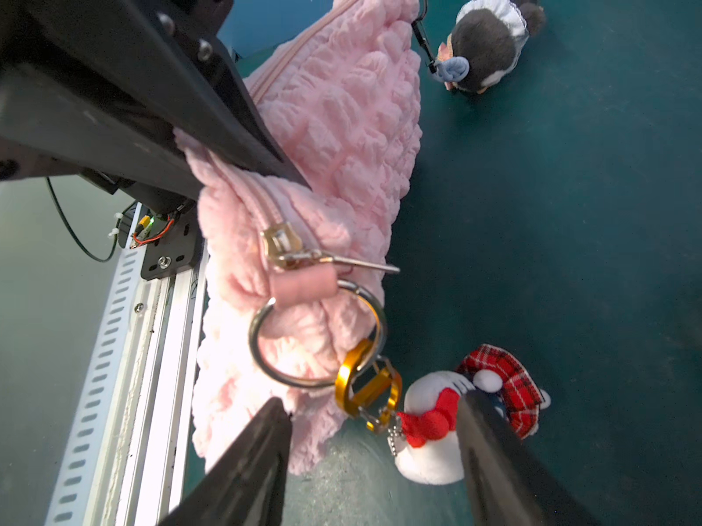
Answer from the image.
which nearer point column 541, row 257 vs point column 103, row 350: point column 541, row 257
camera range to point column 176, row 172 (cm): 9
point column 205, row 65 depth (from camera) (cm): 11
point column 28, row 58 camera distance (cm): 7
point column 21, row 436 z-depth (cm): 32
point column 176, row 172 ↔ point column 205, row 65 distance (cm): 4
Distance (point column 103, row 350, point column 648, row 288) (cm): 49
